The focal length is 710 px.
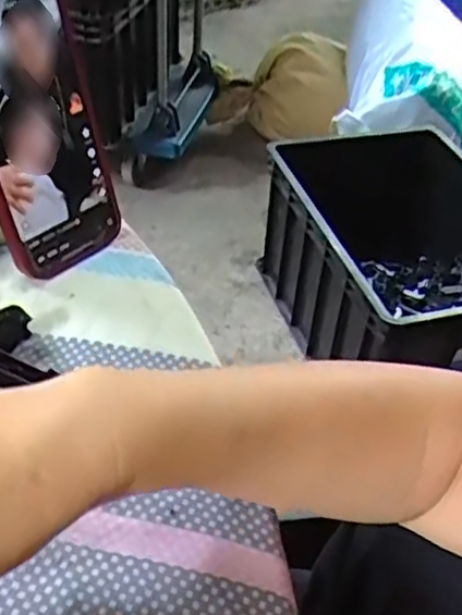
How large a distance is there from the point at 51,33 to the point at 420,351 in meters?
0.995

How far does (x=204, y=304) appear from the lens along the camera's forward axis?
5.783 feet

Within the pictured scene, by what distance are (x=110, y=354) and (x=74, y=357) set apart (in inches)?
0.75

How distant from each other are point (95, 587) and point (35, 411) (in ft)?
0.300

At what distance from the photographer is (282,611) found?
0.908 ft

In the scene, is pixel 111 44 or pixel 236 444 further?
pixel 111 44

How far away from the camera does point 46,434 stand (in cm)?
22.8

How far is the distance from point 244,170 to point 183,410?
199.7 cm

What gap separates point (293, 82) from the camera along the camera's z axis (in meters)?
2.365

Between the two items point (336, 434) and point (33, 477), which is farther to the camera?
point (336, 434)

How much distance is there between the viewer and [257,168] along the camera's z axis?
2.235 metres

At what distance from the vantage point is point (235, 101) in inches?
91.45

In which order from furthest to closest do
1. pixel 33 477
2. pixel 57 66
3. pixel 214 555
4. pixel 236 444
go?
pixel 57 66 > pixel 214 555 > pixel 236 444 > pixel 33 477

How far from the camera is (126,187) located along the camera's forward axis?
2.109m

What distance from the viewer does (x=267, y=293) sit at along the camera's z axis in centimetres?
176.2

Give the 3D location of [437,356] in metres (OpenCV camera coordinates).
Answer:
(0.383, 0.093, 1.319)

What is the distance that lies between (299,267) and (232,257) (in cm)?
33.0

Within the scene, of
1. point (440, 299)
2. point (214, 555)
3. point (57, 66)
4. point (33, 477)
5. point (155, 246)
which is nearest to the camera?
point (33, 477)

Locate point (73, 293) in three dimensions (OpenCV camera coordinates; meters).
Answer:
(-0.091, -0.007, 0.418)

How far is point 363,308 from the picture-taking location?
4.070ft

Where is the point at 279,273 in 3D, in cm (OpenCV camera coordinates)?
(11.3, -7.3, 167.9)

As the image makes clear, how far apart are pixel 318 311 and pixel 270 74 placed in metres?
1.258

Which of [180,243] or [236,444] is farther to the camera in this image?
[180,243]
